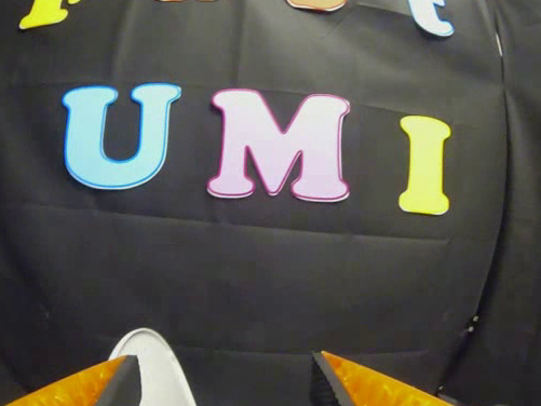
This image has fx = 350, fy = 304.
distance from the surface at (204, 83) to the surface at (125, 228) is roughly 19.8 in
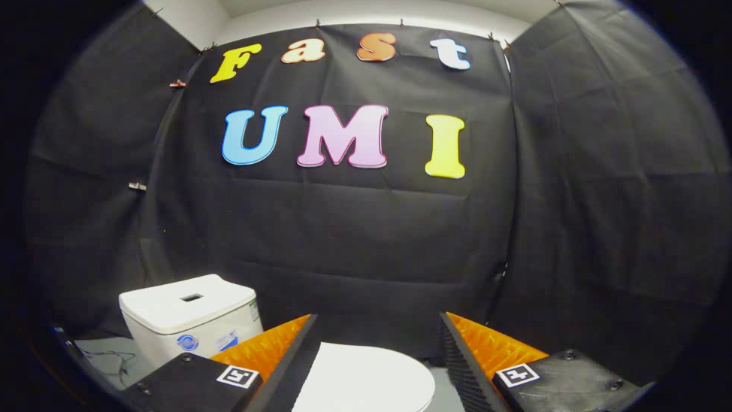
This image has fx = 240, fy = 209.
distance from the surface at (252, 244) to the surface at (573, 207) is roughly 51.9 in
